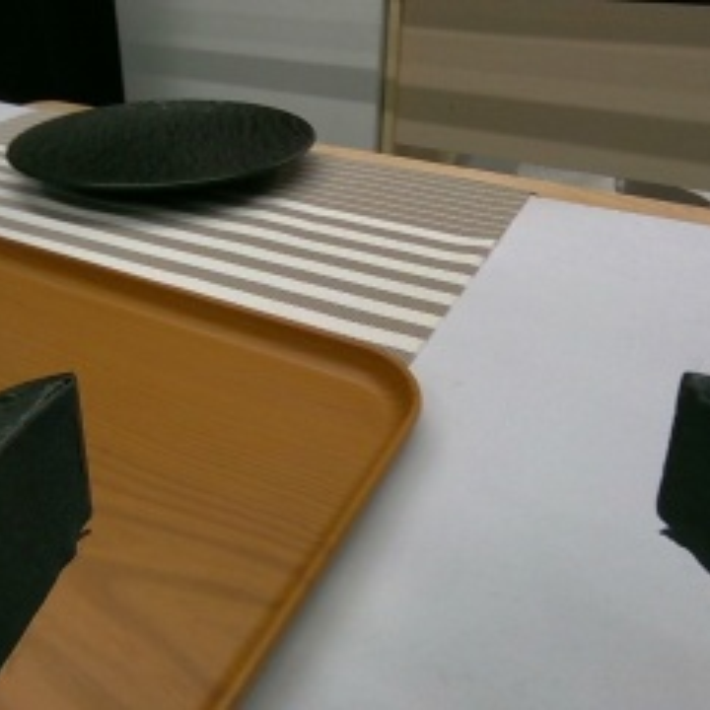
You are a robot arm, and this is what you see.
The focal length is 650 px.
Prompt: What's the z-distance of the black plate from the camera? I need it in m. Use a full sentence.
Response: Relative to the camera, the black plate sits at a depth of 0.476 m.

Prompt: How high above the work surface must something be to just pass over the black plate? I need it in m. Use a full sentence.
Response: Measured up from the work surface, the highest point of the black plate is at 0.023 m.

